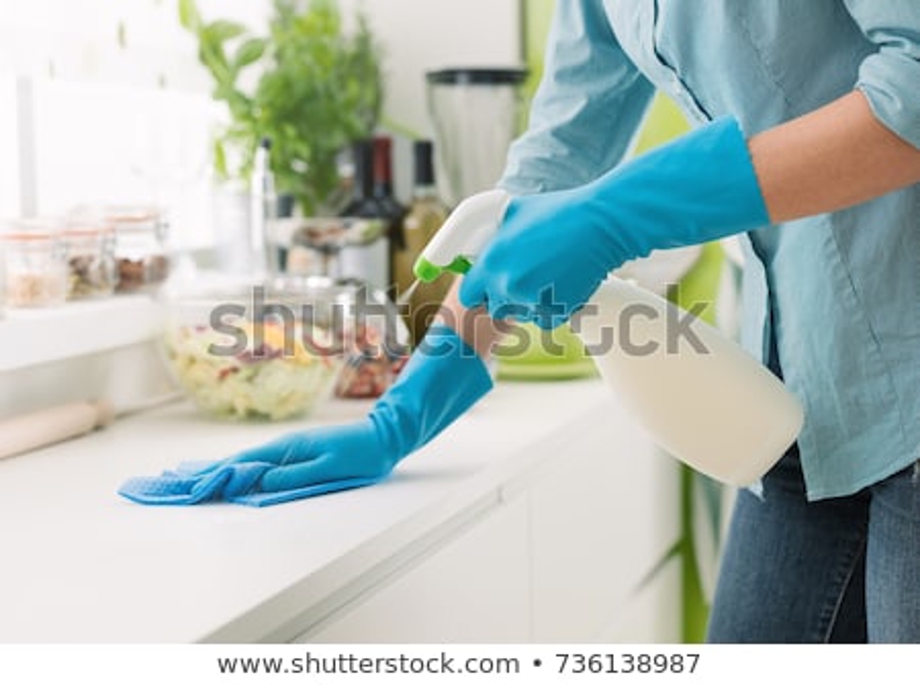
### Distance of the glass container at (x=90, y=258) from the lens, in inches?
101.1 in

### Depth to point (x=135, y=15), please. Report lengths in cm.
283.2 cm

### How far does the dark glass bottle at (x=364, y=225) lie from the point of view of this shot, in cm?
291.0 cm

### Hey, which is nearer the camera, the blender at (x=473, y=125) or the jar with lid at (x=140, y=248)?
the jar with lid

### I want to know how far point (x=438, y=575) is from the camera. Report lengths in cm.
221.6 cm

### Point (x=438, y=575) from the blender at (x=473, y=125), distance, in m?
1.089 m

